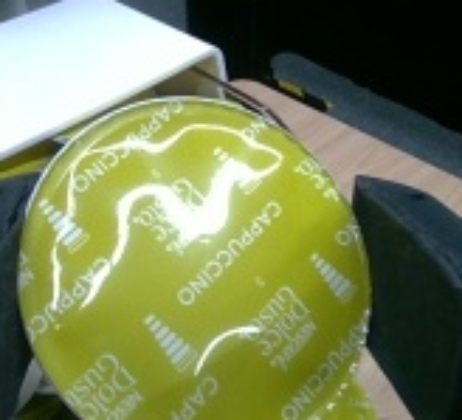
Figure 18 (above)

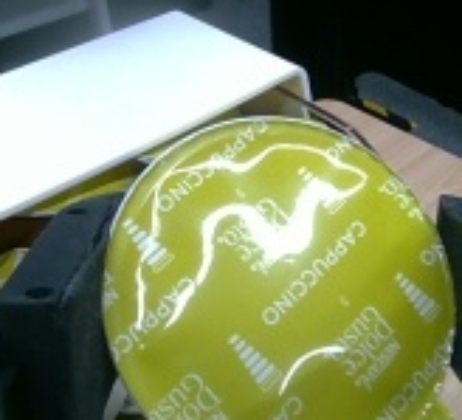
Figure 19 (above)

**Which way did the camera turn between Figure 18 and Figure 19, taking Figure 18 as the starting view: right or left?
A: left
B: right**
A

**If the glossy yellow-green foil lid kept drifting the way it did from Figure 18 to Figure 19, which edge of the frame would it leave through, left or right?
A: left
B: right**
B

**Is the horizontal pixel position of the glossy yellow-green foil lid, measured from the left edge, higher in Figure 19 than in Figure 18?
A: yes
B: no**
A

